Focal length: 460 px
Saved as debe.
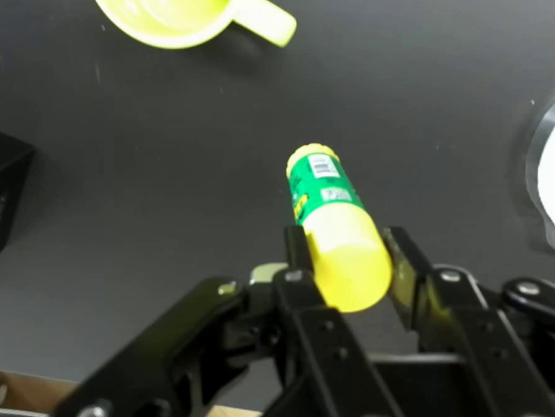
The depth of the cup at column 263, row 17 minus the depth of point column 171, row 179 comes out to -11.2cm.
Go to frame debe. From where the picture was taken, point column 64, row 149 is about 35.8cm away.
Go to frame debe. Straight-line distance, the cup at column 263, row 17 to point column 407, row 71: 14.4cm.
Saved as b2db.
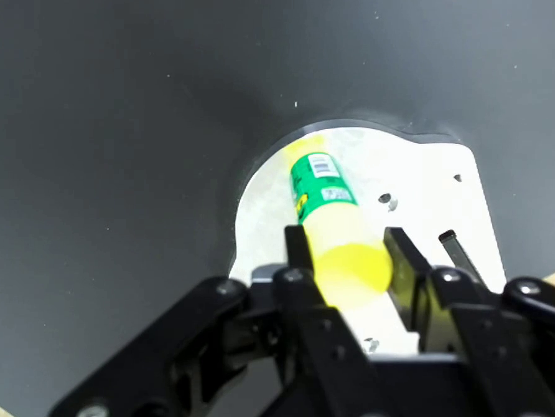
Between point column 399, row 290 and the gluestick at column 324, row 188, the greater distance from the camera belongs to the gluestick at column 324, row 188.
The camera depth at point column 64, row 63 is 27.3cm.
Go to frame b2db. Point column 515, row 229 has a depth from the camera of 33.5cm.
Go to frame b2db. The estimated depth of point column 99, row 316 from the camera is 35.8cm.
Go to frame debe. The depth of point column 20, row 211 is 37.5cm.
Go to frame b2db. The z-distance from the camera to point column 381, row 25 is 27.2cm.
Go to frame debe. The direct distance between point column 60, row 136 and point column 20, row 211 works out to 7.7cm.
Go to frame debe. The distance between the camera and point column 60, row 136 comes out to 35.4cm.
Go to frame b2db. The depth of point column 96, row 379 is 8.7cm.
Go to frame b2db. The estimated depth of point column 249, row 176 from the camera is 30.5cm.
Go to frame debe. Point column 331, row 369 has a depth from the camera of 8.4cm.
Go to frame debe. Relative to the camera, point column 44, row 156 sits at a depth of 35.9cm.
